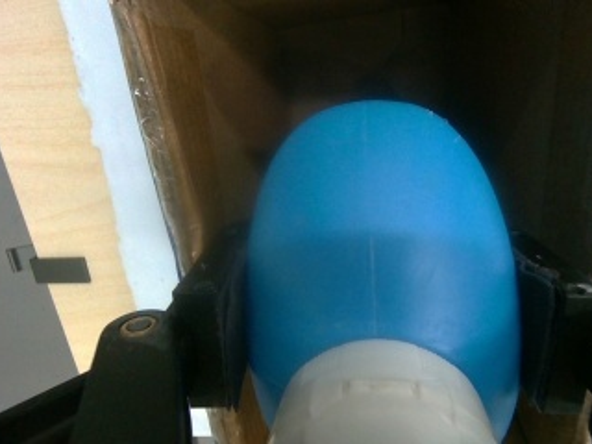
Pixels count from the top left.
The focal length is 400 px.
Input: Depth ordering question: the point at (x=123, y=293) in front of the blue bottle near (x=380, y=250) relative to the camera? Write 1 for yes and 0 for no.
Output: 0
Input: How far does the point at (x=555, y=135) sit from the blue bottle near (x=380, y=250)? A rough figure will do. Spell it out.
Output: Sixty-seven millimetres.
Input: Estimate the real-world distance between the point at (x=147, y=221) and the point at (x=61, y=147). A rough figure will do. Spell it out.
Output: Seventy-four millimetres.
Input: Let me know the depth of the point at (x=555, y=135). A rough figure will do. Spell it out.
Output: One hundred millimetres.
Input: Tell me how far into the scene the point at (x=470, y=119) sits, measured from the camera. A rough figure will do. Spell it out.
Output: One hundred eighty-one millimetres.
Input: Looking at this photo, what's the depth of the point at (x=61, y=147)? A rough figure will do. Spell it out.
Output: Two hundred seventy-eight millimetres.
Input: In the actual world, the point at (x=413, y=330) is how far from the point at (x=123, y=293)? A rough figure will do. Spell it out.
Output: Two hundred ninety millimetres.
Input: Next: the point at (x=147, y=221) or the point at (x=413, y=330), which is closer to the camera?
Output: The point at (x=413, y=330).
